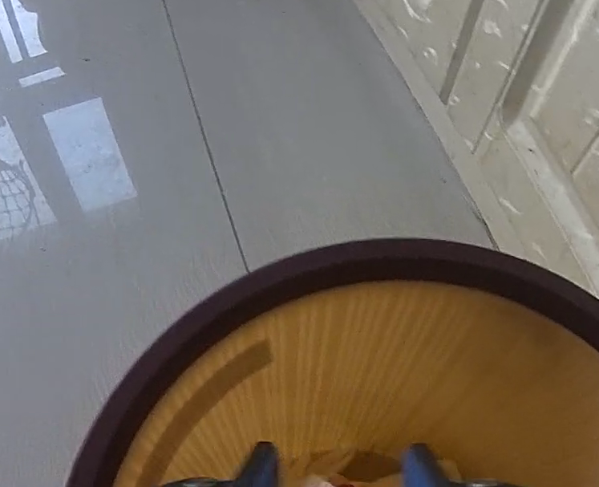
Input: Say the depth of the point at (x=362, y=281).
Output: 9.2 in.
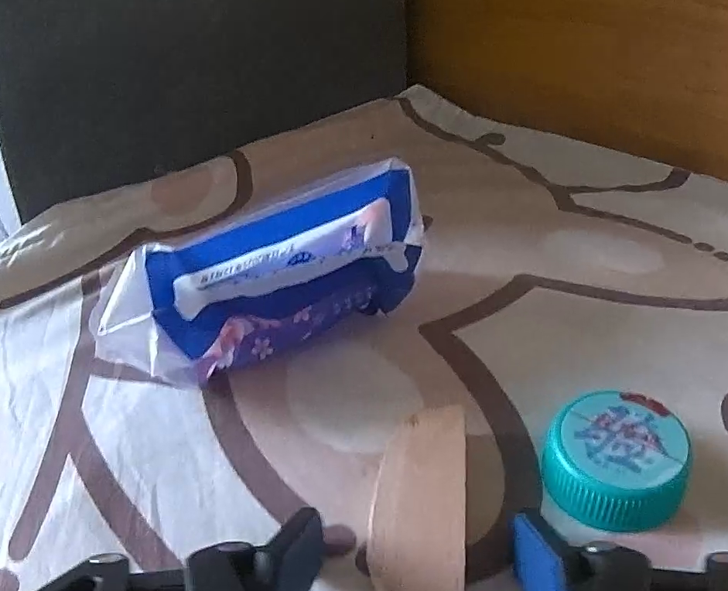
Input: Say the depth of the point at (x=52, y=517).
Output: 6.6 in.
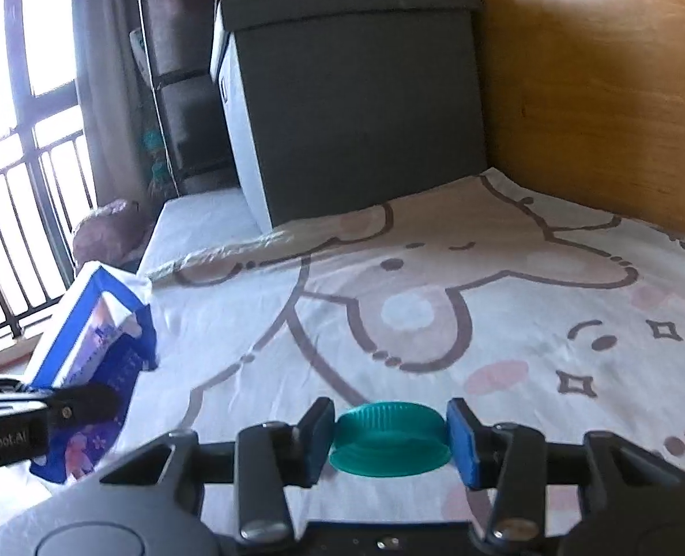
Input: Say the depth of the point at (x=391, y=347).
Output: 12.9 in.
